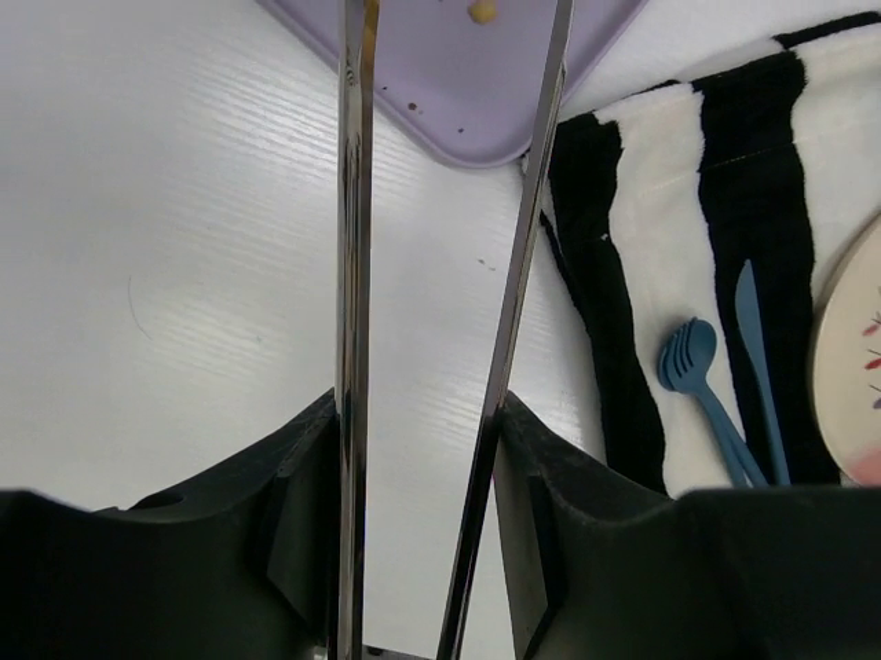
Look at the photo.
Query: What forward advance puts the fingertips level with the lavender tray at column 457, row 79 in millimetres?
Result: 178
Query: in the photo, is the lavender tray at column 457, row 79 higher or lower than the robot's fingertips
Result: higher
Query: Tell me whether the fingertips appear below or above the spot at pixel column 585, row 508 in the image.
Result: above
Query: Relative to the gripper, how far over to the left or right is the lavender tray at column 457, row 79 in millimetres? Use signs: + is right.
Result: +13
